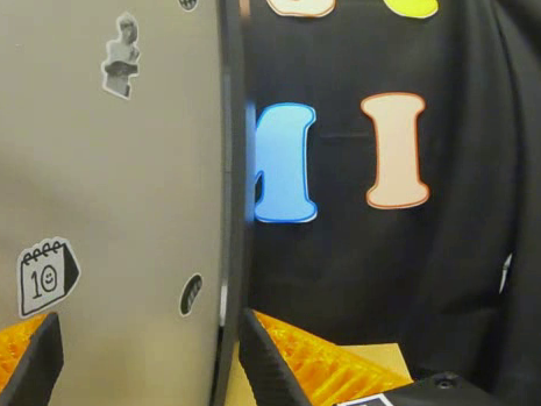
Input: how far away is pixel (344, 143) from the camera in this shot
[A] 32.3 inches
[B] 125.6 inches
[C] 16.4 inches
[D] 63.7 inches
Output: [A] 32.3 inches
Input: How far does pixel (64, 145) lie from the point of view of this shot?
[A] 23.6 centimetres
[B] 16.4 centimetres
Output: [B] 16.4 centimetres
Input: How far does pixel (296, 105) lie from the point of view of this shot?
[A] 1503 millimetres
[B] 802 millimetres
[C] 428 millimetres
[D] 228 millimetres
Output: [B] 802 millimetres
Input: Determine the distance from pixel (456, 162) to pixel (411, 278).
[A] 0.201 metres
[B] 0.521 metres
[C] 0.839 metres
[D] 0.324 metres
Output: [D] 0.324 metres
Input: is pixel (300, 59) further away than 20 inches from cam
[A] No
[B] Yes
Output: [B] Yes
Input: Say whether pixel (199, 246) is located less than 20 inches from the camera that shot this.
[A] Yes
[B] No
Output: [A] Yes
